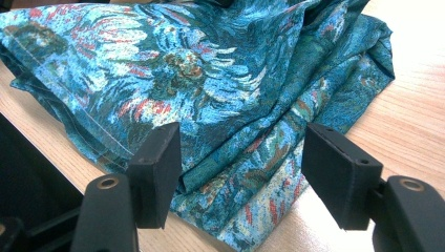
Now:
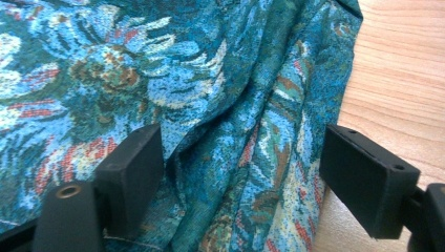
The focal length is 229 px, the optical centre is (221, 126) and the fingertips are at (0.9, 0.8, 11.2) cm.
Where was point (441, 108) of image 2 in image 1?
[430, 157]
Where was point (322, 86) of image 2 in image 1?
[333, 116]
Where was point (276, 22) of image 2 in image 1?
[304, 59]
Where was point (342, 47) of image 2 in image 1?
[362, 93]
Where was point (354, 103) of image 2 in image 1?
[354, 139]
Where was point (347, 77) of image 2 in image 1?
[358, 116]
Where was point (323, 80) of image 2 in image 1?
[336, 112]
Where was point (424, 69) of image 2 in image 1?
[424, 123]
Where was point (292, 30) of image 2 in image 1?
[319, 69]
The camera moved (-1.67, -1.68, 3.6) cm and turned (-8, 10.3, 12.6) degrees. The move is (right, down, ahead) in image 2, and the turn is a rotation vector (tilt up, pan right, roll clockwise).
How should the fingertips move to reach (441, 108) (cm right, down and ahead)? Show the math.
Same point in image 1: (430, 157)
Lens distortion: small
With the camera's turn undone = (430, 157) rotated by (8, -10.3, -12.6) degrees = (364, 87)
Parallax in x = 364 - 441 = -77 px
Pixels from centre = 364 - 221 = 143 px
Depth = (focal length × move right - pixels from centre × move ahead) / parallax = (229 × (-1.67) - 143 × 3.6) / (-77) = (-382.43 - 514.8) / (-77) = -897.23 / (-77) = 11.7 cm
Right of the camera ≈ 11.4 cm
Down from the camera ≈ -0.9 cm
From the fingertips = (right, down, depth) - fingertips = (11.4, -0.9, 11.7) - (0.9, 0.8, 11.2) = (10.5, -1.7, 0.5) cm
Between the fingers? no
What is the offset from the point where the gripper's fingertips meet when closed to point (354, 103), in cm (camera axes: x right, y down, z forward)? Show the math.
Same point in image 1: (354, 139)
Lens distortion: small
With the camera's turn undone = (354, 139) rotated by (8, -10.3, -12.6) degrees = (301, 84)
Parallax in x = 301 - 354 = -53 px
Pixels from centre = 301 - 221 = 80 px
Depth = (focal length × move right - pixels from centre × move ahead) / parallax = (229 × (-1.67) - 80 × 3.6) / (-53) = (-382.43 - 288) / (-53) = -670.43 / (-53) = 12.6 cm
Right of the camera = (x - centre x) × depth / focal length = (354 - 221) × 12.6 / 229 = 7.3 cm
Down from the camera = (y - centre y) × depth / focal length = (103 - 126) × 12.6 / 229 = -1.3 cm
From the fingertips = (right, down, depth) - fingertips = (7.3, -1.3, 12.6) - (0.9, 0.8, 11.2) = (6.4, -2.1, 1.4) cm
Between the fingers? no
